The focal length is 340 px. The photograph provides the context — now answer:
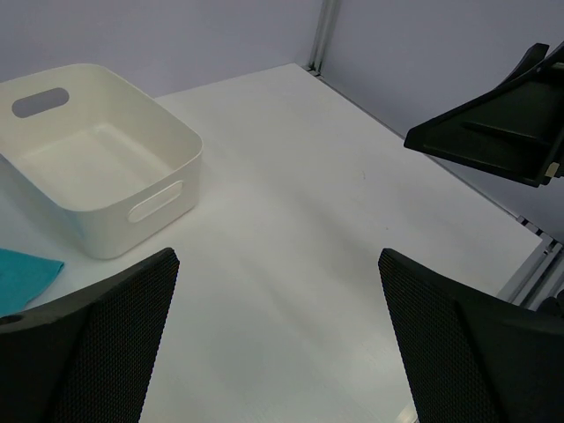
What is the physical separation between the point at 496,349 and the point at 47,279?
49.3cm

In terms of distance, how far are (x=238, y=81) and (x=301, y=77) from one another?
0.552ft

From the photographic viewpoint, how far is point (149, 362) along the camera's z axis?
0.120 m

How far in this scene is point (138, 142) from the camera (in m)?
0.598

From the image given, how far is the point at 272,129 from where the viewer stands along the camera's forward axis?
27.75 inches

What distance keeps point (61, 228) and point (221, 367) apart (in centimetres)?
30.0

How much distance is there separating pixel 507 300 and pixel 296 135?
1.542 ft

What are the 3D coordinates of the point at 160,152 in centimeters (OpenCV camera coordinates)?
(-20.5, -10.3, 57.3)

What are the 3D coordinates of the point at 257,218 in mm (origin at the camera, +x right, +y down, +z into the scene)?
(-41, 5, 548)

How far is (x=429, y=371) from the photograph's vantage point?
0.340ft

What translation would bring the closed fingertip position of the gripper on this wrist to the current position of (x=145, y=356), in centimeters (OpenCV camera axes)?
(-4.5, 3.0, -3.2)

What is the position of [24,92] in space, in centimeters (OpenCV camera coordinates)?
(-38.8, -18.2, 50.9)

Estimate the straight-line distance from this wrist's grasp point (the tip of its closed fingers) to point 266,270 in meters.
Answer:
0.345

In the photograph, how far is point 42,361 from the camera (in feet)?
0.221

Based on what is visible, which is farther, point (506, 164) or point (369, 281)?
point (369, 281)

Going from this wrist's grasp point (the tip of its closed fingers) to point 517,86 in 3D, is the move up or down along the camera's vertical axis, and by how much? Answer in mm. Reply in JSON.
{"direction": "up", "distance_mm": 93}

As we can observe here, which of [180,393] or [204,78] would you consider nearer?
[180,393]

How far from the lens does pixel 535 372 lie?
6.0 cm

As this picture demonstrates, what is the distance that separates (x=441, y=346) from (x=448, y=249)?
0.526 meters

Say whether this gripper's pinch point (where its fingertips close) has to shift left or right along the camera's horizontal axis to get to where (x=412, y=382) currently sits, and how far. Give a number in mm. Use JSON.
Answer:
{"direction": "right", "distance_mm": 47}

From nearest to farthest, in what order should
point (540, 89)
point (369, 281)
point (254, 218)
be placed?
point (540, 89) → point (369, 281) → point (254, 218)

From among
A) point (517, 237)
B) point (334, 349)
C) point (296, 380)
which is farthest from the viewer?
point (517, 237)

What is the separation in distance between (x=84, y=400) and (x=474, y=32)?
2.619 feet

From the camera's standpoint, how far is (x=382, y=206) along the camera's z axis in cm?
61.0

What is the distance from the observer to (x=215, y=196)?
0.563 metres

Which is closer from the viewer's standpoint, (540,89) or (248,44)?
(540,89)

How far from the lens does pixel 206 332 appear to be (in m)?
0.418
